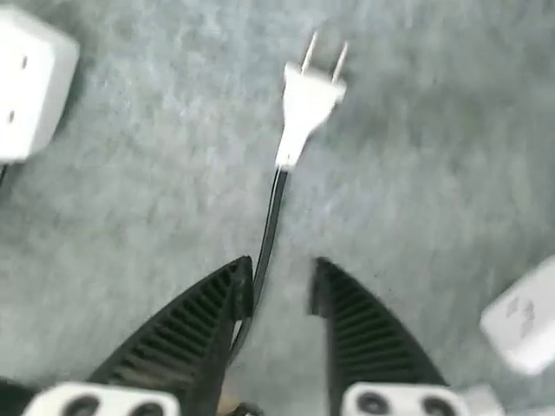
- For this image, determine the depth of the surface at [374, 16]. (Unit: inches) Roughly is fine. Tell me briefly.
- The camera is separated from the surface at [374, 16] by 6 inches.
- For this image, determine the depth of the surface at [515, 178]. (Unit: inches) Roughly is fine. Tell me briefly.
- The camera is separated from the surface at [515, 178] by 7 inches.
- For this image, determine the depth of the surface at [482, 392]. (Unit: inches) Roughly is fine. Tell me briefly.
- The camera is separated from the surface at [482, 392] by 9 inches.
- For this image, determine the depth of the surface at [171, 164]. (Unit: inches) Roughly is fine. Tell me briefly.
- The camera is separated from the surface at [171, 164] by 7 inches.
